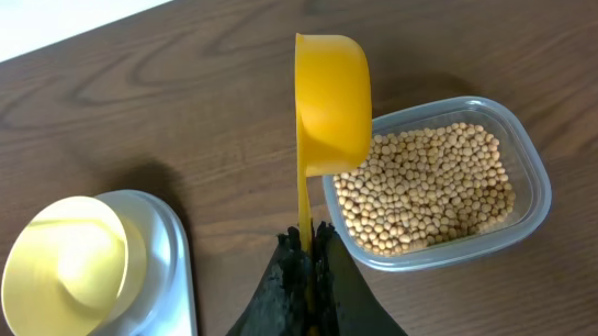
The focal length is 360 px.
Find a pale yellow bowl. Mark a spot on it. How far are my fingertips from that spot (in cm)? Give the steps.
Where the fingertips would meet: pixel (299, 267), depth ≈ 9.5 cm
Pale yellow bowl: pixel (74, 277), depth ≈ 33.0 cm
Forward = object depth − fingertip depth = 33.0 − 9.5 = 23.5 cm
Right of the fingertips ≈ -21.2 cm
Down from the fingertips ≈ 9.7 cm
Total distance = √(forward² + right² + down²) = √(23.5² + (-21.2)² + 9.7²) = 33.1 cm
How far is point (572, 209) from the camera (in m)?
0.310
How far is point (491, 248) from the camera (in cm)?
25.0
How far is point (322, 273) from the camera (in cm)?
7.6
